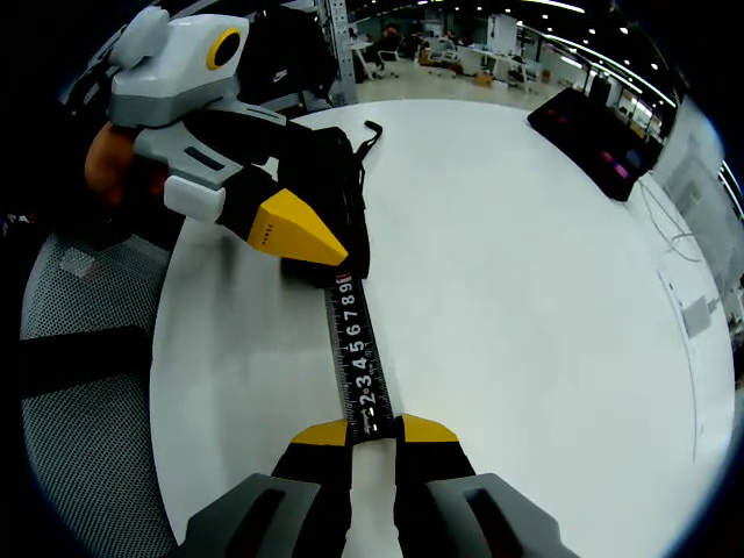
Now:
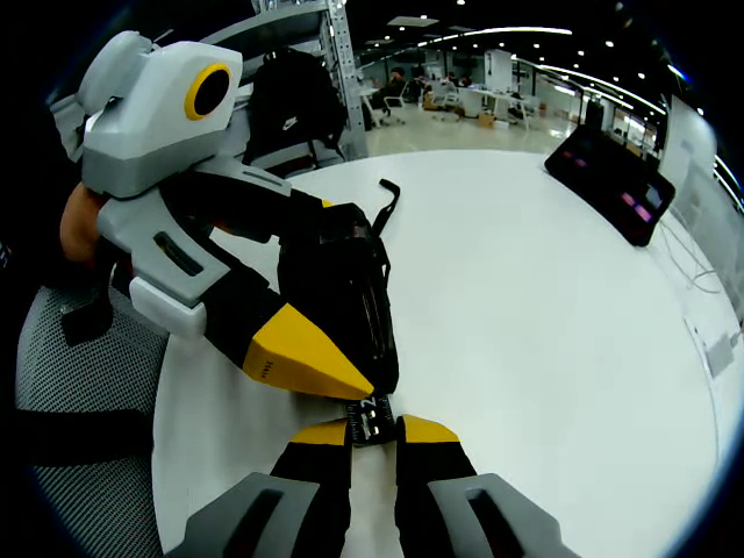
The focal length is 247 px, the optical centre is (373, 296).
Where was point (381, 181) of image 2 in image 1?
[366, 123]
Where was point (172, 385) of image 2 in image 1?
[170, 307]
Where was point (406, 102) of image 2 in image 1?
[401, 57]
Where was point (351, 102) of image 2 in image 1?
[342, 55]
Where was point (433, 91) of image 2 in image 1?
[430, 47]
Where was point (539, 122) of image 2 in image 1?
[541, 87]
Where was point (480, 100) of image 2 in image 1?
[480, 60]
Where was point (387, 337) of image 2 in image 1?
[360, 223]
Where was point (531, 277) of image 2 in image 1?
[499, 203]
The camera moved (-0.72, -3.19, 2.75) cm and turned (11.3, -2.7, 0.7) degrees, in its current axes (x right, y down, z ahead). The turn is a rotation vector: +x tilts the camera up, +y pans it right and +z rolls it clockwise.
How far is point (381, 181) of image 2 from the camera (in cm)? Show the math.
In image 1: (366, 123)
Lens distortion: too large to triangulate
Estimated depth ~ 31.1 cm
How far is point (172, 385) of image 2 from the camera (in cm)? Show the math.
In image 1: (170, 307)
Lens distortion: too large to triangulate
Estimated depth ~ 15.9 cm
